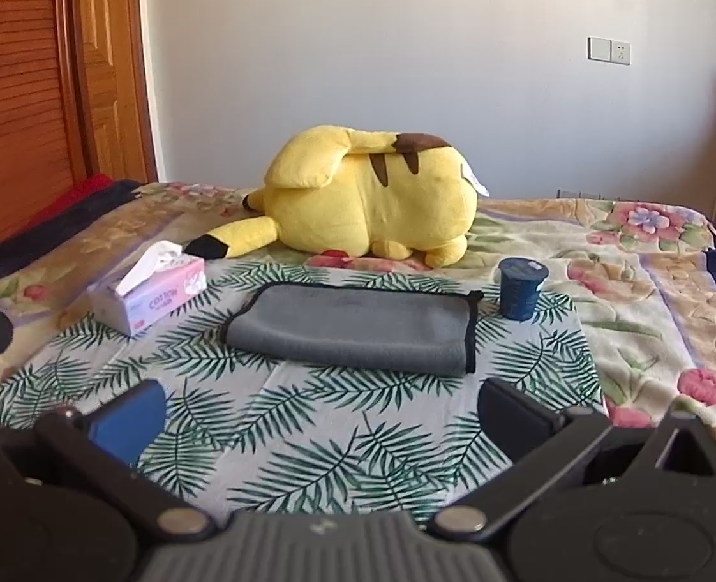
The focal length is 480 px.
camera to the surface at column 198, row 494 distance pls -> 0.340 m
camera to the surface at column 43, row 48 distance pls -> 0.773 m
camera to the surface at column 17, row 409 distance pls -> 0.411 m
